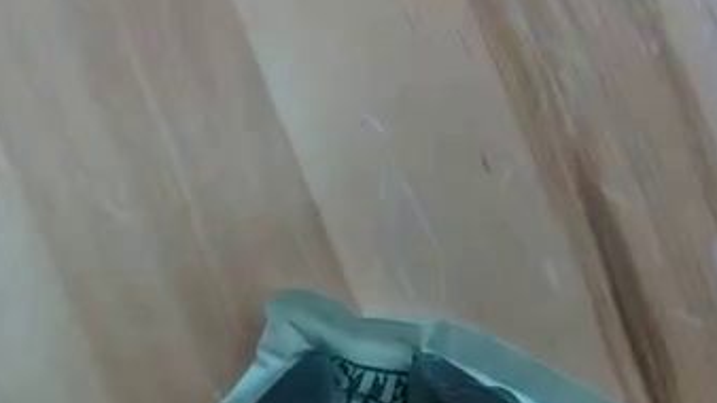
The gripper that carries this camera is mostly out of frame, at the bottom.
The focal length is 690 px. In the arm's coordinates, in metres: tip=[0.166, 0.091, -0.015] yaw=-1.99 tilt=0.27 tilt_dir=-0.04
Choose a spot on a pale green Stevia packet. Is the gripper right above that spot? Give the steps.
Pale green Stevia packet: at (372, 346)
Going straight down, the gripper lands at: (389, 389)
Gap right in the image: about -0.002 m
Gap up in the image: about 0.008 m
Image right, in the arm's axes = (cos(yaw), sin(yaw)) = (cos(-1.99), sin(-1.99)) = (-0.407, -0.913)
Image up, in the arm's axes = (-sin(yaw), cos(yaw)) = (0.913, -0.407)
Move = gap right * image right + gap up * image up = -0.002 * (-0.407, -0.913) + 0.008 * (0.913, -0.407) = (0.008, -0.001) m
Target = tip + move = (0.166, 0.091) + (0.008, -0.001) = (0.174, 0.090) m
Length of the move = sqrt(0.008^2 + (-0.001)^2) = 0.008 m
Lined up (within 0.02 m)? 0.008 < 0.02, so yes
